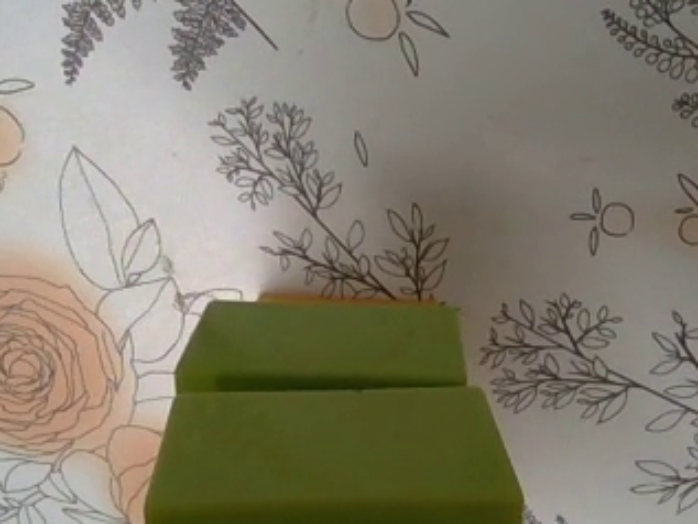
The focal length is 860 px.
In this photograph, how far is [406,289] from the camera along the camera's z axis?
0.15 meters

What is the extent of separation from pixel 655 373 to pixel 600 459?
19 mm

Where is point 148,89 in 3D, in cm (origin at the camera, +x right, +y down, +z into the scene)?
(-3.3, -2.8, 14.0)

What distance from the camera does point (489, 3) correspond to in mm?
133

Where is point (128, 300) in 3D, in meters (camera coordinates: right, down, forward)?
(-0.039, 0.007, 0.153)

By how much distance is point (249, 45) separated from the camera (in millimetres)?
136

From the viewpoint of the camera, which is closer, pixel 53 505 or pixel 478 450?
pixel 478 450

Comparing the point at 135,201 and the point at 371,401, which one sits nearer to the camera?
the point at 371,401

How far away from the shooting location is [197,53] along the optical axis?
0.450ft

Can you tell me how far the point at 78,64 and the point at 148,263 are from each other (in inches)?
1.40

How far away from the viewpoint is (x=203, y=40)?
0.14 meters

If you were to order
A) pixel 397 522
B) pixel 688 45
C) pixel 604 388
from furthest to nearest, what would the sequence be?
pixel 604 388
pixel 688 45
pixel 397 522

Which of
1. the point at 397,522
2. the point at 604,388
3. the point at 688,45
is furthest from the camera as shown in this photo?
the point at 604,388

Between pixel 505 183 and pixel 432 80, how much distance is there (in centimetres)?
2.1

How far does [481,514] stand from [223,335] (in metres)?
0.04

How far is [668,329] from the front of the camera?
150mm

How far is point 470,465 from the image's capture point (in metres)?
0.08

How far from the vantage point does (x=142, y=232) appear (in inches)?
5.84

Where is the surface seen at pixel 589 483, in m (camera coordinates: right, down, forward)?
(0.044, 0.041, 0.161)

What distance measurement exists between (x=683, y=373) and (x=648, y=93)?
0.05 meters

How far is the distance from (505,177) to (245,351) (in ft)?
0.19

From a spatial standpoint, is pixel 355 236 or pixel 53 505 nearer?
pixel 355 236

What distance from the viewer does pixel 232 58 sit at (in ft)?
0.45
